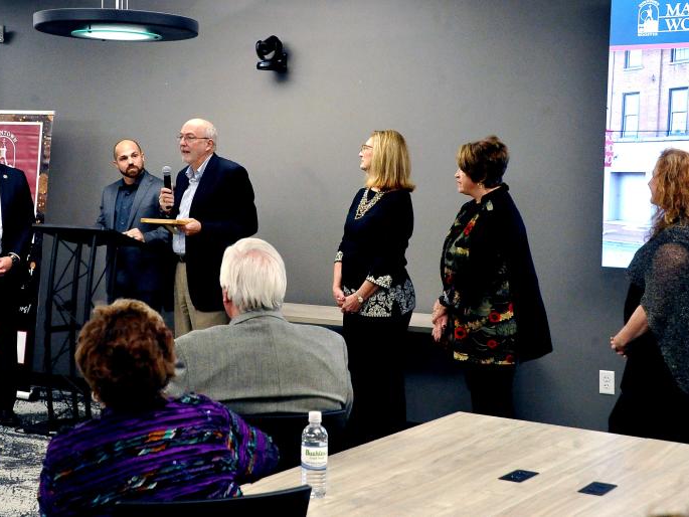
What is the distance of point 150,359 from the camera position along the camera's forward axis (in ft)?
5.99

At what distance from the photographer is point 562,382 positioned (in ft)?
18.0

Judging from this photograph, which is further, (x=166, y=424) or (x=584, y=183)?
(x=584, y=183)

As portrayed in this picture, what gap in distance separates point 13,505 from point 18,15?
4149 millimetres

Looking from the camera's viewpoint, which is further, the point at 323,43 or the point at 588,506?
the point at 323,43

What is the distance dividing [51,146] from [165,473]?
18.3 feet

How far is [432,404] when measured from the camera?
5846mm

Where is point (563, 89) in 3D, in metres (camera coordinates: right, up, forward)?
(1.16, 0.90, 5.38)

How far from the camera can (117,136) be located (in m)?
6.79

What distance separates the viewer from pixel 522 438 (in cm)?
278

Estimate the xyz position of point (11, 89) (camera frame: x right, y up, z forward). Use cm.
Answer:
(-240, 122, 714)

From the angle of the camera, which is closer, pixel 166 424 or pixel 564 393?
pixel 166 424

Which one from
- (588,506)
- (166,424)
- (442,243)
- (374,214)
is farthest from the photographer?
(442,243)

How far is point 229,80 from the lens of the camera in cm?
640

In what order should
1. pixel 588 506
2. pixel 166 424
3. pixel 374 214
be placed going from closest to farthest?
pixel 166 424, pixel 588 506, pixel 374 214

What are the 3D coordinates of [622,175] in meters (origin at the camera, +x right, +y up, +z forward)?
(1.37, 0.41, 5.06)

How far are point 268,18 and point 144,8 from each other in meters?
1.00

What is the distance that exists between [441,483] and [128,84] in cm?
505

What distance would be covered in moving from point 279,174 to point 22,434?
2170 mm

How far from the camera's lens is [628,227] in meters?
5.05

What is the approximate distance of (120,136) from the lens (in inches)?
267

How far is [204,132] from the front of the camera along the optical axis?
18.1ft

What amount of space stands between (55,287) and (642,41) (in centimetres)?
417
